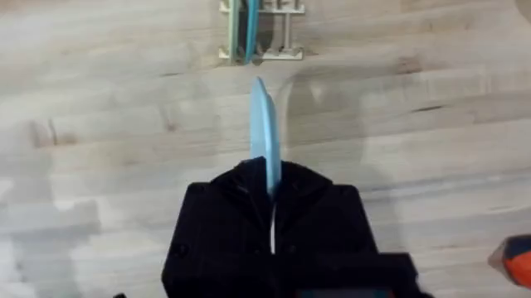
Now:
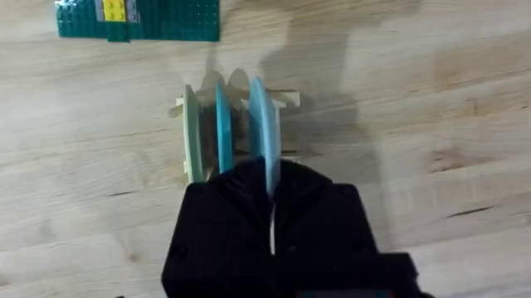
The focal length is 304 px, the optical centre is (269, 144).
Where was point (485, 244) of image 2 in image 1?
[442, 138]
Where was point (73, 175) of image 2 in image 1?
[140, 57]
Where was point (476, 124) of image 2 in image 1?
[432, 39]
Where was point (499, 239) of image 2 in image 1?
[453, 134]
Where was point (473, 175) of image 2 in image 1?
[431, 78]
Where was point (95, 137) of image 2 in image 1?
[160, 30]
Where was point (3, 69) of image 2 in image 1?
out of view
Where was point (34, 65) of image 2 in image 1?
out of view
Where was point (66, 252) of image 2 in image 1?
[124, 118]
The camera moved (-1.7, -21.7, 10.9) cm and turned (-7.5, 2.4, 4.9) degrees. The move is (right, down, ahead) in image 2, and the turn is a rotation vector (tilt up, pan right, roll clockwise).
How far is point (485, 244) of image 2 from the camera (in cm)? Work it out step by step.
Match in image 1: (442, 138)
Lens distortion: small
With the camera's turn undone = (442, 138) rotated by (7.5, -2.4, -4.9) degrees = (425, 84)
Parallax in y = 84 - 244 = -160 px
Pixels from centre = 84 - 144 = -60 px
Depth = (focal length * move down - pixels from centre * move ahead) / parallax = (304 * (-21.7) - (-60) * 10.9) / (-160) = (-6596.8 - (-654)) / (-160) = -5942.8 / (-160) = 37.1 cm
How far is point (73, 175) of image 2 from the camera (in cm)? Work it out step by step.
Match in image 1: (140, 57)
Lens distortion: small
With the camera's turn undone = (140, 57) rotated by (7.5, -2.4, -4.9) degrees = (109, 23)
Parallax in y = 23 - 175 = -152 px
Pixels from centre = 23 - 144 = -121 px
Depth = (focal length * move down - pixels from centre * move ahead) / parallax = (304 * (-21.7) - (-121) * 10.9) / (-152) = (-6596.8 - (-1318.9)) / (-152) = -5277.9 / (-152) = 34.7 cm
